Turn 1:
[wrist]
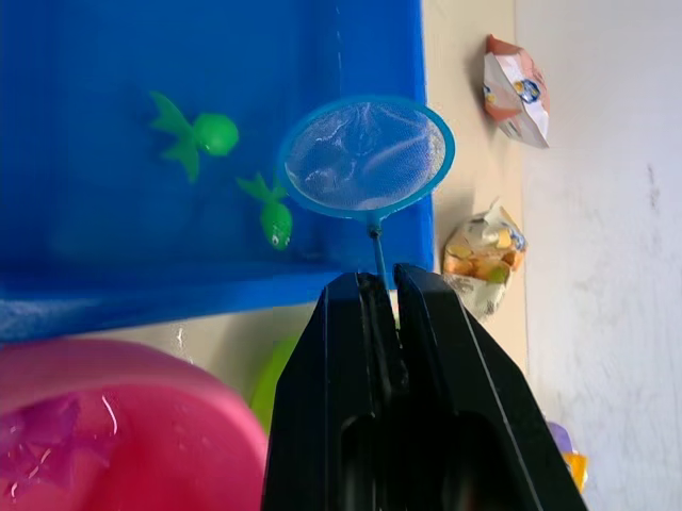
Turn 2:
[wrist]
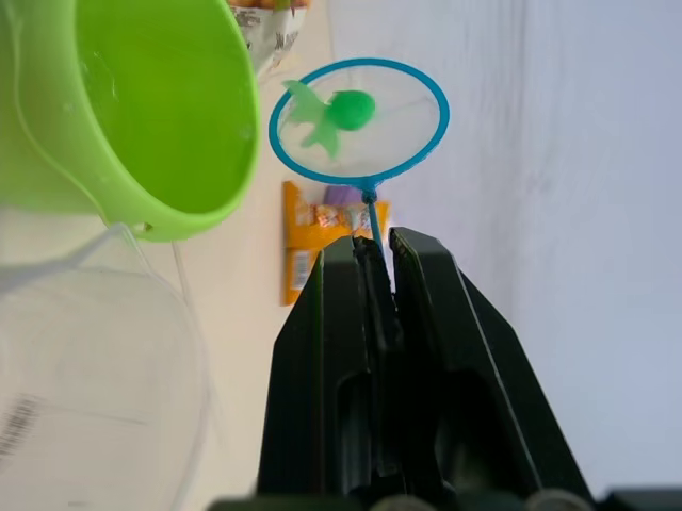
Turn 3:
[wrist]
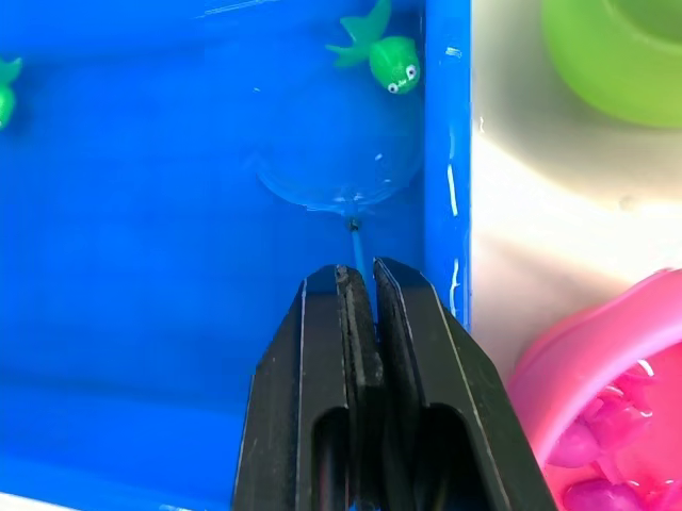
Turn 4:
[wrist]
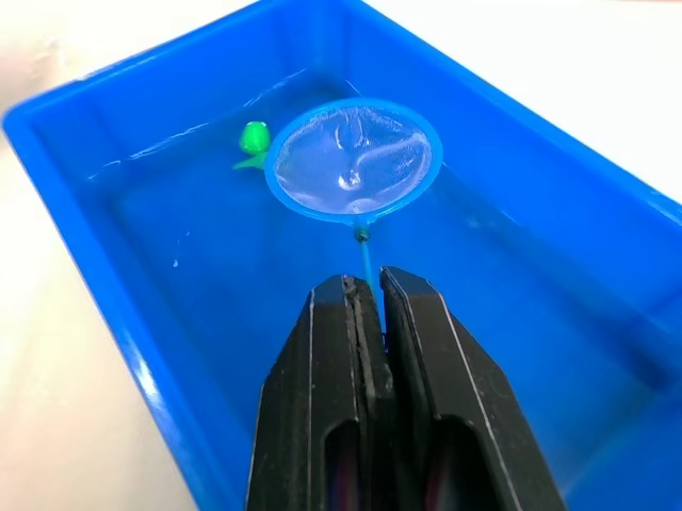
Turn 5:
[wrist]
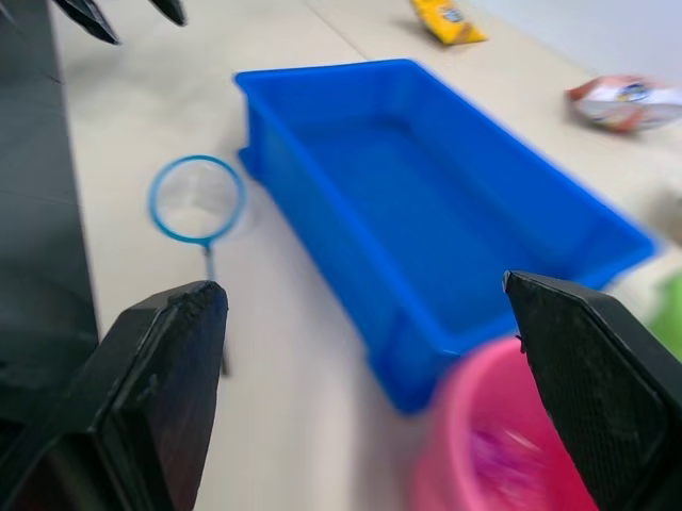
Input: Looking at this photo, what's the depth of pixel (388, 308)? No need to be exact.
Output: Roughly 0.22 m from the viewpoint.
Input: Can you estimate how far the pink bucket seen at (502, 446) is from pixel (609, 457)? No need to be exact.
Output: Around 0.16 m.
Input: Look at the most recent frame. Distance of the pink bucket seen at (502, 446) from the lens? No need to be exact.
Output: Around 0.20 m.
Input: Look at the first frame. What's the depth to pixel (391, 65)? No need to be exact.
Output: 0.23 m, roughly.
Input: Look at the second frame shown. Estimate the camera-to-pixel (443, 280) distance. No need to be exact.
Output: It's about 0.07 m away.
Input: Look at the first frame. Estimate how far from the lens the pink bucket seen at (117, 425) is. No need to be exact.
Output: Roughly 0.15 m from the viewpoint.
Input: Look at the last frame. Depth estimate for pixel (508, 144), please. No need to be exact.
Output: Maybe 0.33 m.
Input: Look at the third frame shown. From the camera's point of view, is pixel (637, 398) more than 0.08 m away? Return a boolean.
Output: true
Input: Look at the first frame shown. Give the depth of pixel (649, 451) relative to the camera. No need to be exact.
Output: Approximately 0.57 m.
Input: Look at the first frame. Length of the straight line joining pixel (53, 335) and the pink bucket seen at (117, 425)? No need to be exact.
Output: About 0.06 m.
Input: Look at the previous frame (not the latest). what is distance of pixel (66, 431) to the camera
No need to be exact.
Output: Depth: 0.19 m.
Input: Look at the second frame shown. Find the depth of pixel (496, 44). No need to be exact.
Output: I'd say 0.60 m.
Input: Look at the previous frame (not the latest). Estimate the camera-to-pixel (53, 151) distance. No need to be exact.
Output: I'd say 0.22 m.
